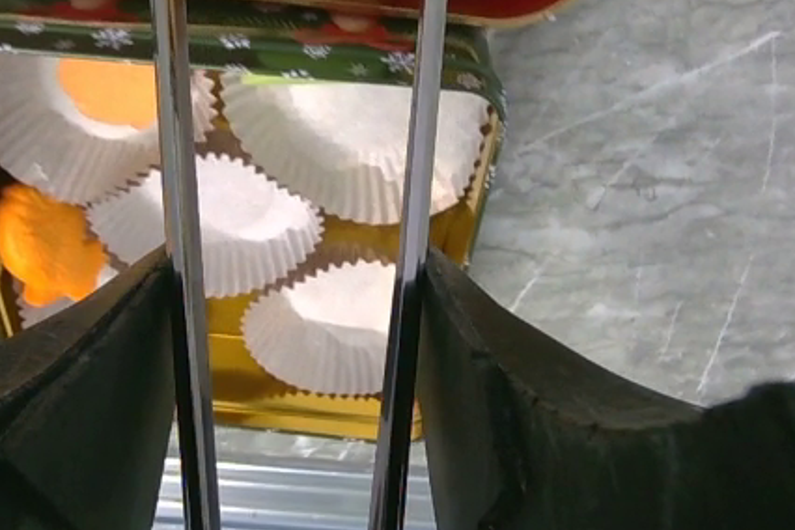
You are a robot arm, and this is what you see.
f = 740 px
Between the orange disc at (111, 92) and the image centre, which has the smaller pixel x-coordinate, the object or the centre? the object
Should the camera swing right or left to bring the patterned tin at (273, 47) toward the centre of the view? left
